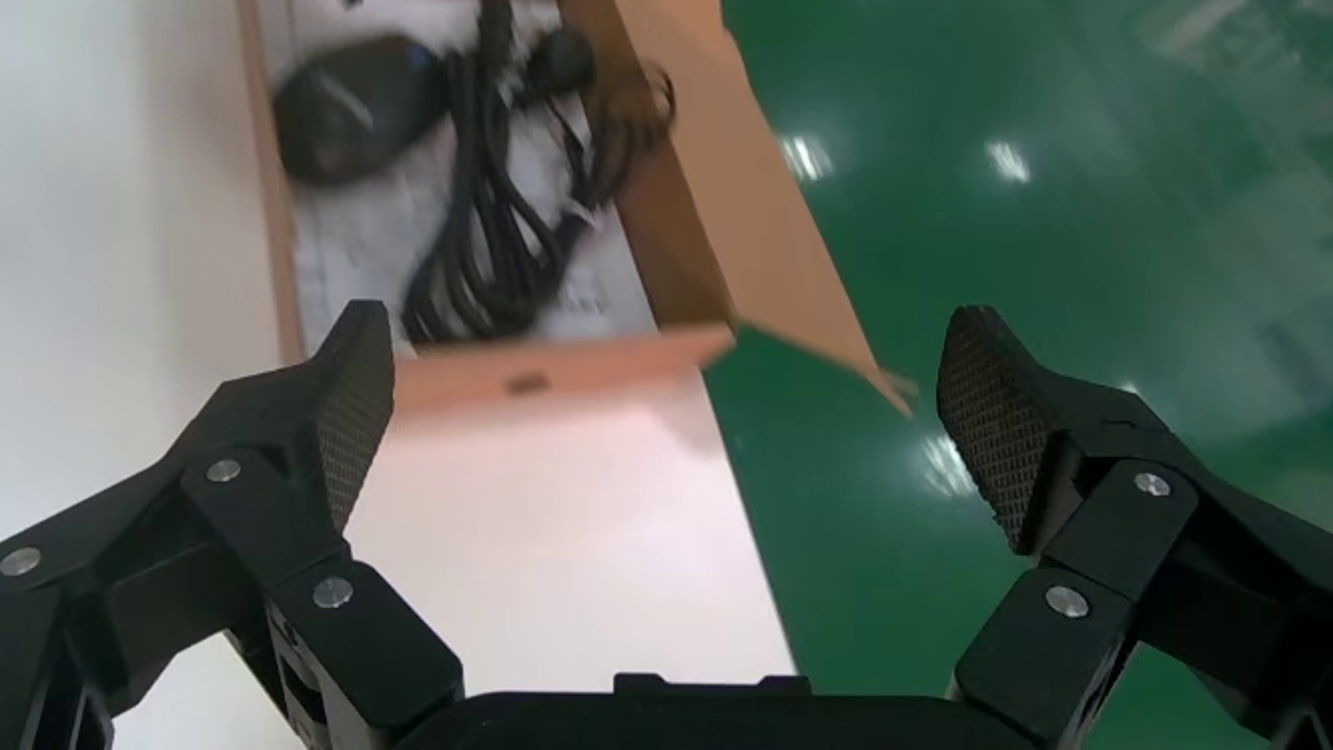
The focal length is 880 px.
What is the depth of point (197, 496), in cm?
9.7
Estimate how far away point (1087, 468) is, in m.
0.111
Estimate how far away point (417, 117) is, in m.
0.372
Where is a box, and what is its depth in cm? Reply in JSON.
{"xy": [728, 249], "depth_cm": 37.9}
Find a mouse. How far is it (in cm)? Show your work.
Pixel: (361, 99)
Edges: (278, 131), (448, 87)
Size in the image = sqrt((448 - 278)^2 + (131 - 87)^2) = 176 px
True size: about 7.7 cm
Distance from the camera = focal length * true size / size in the image = 880 * 7.7 / 176 = 38.5 cm
